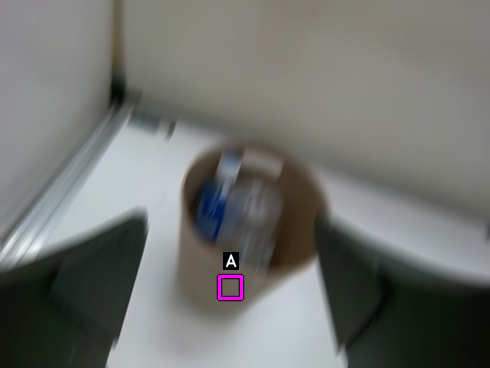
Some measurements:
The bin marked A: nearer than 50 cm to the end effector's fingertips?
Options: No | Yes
Yes
